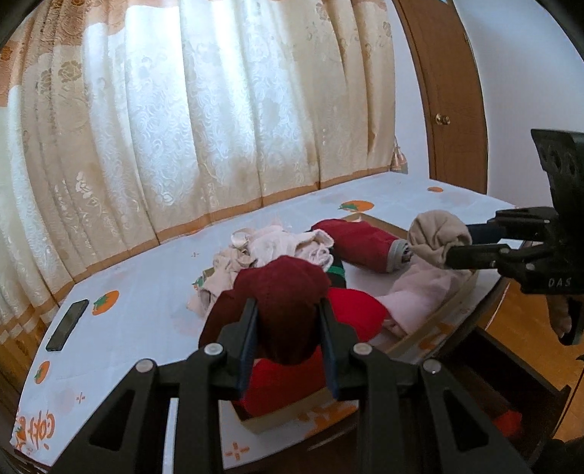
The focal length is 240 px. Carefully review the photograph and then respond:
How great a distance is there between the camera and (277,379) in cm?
14.8

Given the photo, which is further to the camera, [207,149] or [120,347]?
[207,149]

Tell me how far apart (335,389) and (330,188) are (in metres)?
0.691

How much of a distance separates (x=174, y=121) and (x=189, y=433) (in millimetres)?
607

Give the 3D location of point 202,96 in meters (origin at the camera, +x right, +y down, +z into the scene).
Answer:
(-0.219, -0.350, 0.468)

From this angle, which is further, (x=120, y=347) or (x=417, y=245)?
(x=120, y=347)

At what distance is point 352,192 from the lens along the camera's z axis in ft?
2.100

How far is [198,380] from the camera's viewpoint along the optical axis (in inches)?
2.32

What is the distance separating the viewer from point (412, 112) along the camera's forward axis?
81.3 centimetres

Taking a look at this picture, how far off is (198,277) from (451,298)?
388 mm

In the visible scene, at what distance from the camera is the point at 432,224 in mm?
162

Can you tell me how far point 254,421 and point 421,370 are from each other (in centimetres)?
13.7

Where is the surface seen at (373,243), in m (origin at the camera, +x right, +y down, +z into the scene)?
(0.108, 0.008, 0.295)

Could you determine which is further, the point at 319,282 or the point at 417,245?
the point at 417,245

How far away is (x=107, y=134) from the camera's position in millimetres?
394

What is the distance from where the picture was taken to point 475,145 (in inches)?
42.11

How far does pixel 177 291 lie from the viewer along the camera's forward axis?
35.9 cm

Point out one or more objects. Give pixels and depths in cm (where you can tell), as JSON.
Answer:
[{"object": "black phone", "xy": [67, 325]}, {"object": "beige garment", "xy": [436, 234], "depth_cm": 15.5}, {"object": "table", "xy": [142, 310], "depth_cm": 32.1}, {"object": "rolled dark red garment", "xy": [287, 279], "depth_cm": 10.9}, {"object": "wooden door", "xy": [440, 101], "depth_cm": 86.2}, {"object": "dark drawer", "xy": [524, 386]}]
